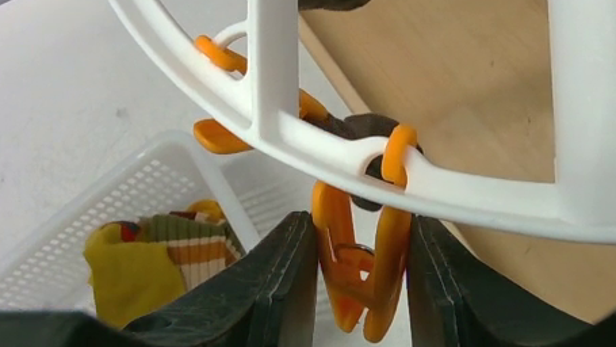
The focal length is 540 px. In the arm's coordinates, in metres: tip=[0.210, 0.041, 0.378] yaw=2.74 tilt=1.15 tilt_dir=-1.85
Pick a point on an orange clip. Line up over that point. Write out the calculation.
Orange clip: at (344, 260)
Spot straight below the gripper: (353, 218)
Offset right in the image ≈ 0.000 m
Offset up in the image ≈ -0.012 m
Image right, in the arm's axes = (cos(yaw), sin(yaw)) = (cos(2.74), sin(2.74)) = (-0.920, 0.391)
Image up, in the arm's axes = (-sin(yaw), cos(yaw)) = (-0.391, -0.920)
Move = offset right × image right + offset up × image up = 0.000 × (-0.920, 0.391) + (-0.012) × (-0.391, -0.920) = (0.005, 0.011) m
Target = tip + move = (0.210, 0.041) + (0.005, 0.011) = (0.215, 0.052) m
Distance to move = √(0.005² + 0.011²) = 0.012 m
Lined up to begin with (within 0.02 m)? 0.012 < 0.02, so yes
